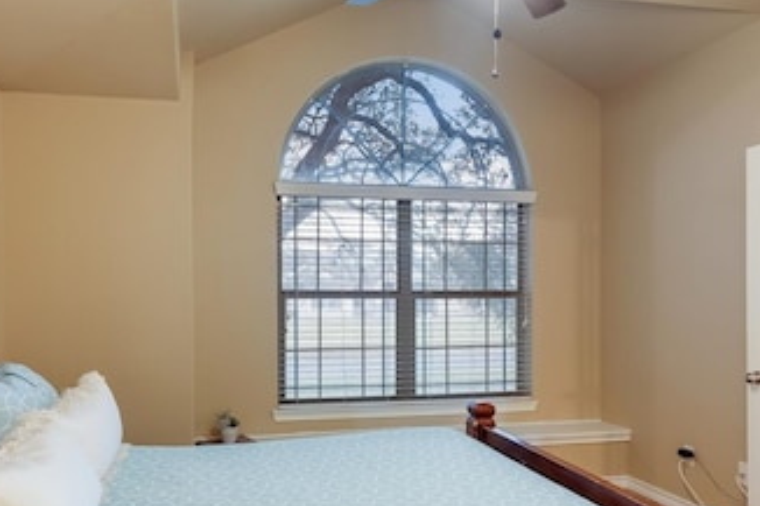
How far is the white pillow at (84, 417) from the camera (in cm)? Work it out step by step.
Opposite edges: (62, 392), (113, 467)
True size ≈ 27.0 cm
Size in pixels = √((113 - 62)² + (467 - 392)²) = 91 px
Focal length ≈ 650 px
Depth = focal length × true size / size in pixels = 650 × 27.0 / 91 = 192.9 cm
